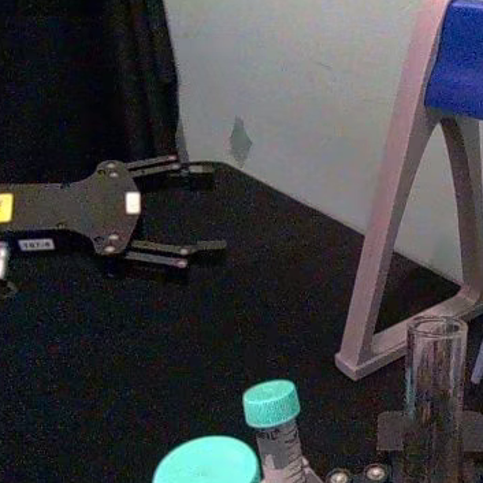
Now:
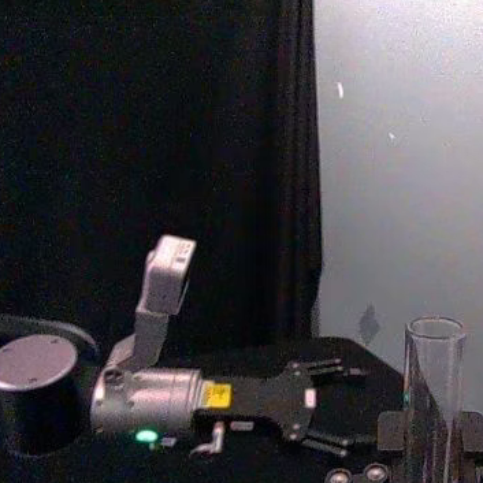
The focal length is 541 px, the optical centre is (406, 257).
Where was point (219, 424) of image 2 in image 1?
[0, 245]
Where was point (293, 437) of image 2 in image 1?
[110, 250]
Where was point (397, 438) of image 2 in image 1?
on the gripper
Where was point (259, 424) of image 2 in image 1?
[60, 240]
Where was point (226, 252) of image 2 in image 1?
[45, 67]
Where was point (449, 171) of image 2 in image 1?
out of view
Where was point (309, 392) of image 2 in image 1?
[132, 195]
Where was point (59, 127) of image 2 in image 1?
out of view
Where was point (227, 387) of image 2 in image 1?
[7, 198]
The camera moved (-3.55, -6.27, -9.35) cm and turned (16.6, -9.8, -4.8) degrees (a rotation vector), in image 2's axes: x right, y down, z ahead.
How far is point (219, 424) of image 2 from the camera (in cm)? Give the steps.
In image 1: (0, 245)
Lens distortion: too large to triangulate
Depth ≈ 44.0 cm
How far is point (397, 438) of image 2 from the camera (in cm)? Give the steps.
In image 1: it moves with the camera, so can't triangulate
Depth ≈ 14.7 cm
